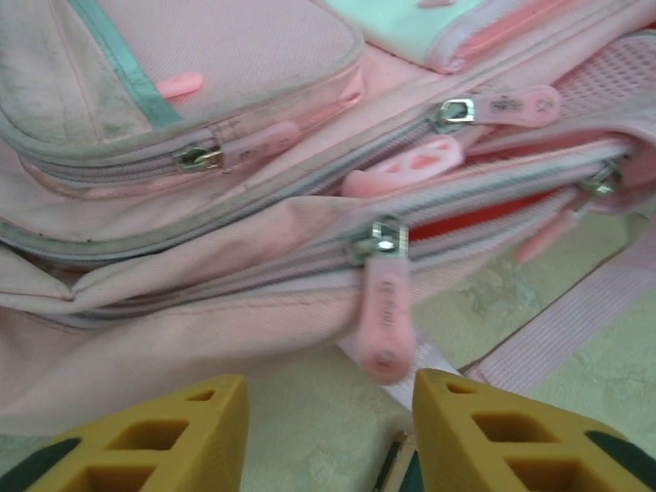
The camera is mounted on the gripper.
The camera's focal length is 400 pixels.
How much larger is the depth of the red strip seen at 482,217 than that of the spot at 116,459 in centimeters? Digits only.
5

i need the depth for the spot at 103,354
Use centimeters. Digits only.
12

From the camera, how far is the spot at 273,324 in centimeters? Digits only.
11

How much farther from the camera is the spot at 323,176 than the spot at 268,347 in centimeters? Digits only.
2

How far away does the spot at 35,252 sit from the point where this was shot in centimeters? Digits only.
13

